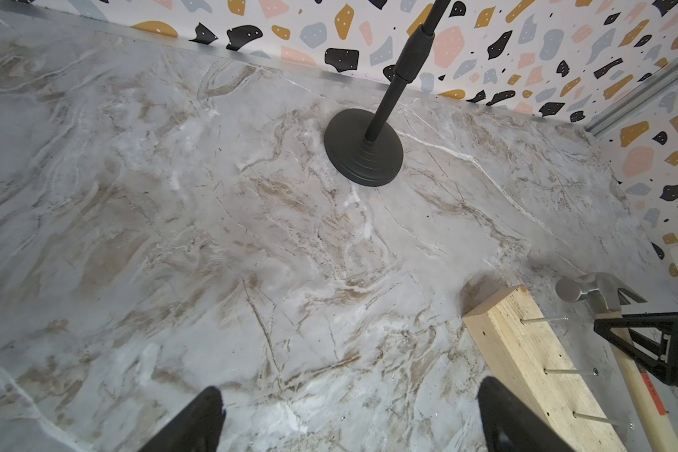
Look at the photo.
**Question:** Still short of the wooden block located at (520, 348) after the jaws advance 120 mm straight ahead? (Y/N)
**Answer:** Y

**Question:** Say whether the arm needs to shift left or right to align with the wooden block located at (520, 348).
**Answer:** For the wooden block located at (520, 348), it's right.

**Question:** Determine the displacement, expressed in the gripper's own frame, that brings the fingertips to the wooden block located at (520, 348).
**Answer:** Go 194 mm right, 134 mm down and 148 mm forward.

